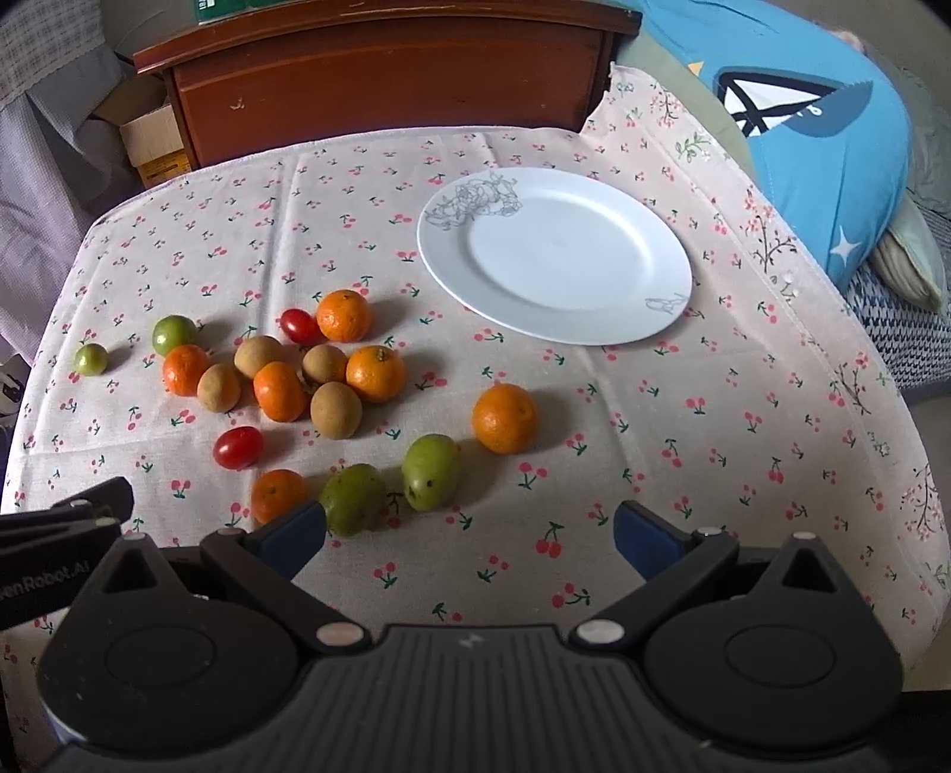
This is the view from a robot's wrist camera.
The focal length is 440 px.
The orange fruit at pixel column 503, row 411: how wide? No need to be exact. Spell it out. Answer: Three centimetres.
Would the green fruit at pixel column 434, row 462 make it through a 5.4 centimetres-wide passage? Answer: Yep.
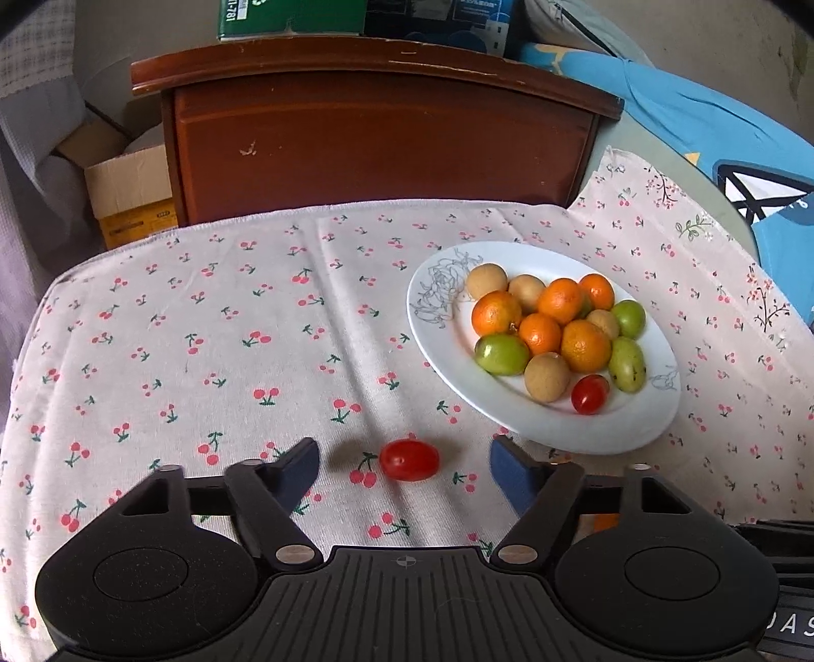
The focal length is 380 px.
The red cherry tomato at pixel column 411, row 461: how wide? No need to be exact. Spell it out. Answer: Two centimetres.
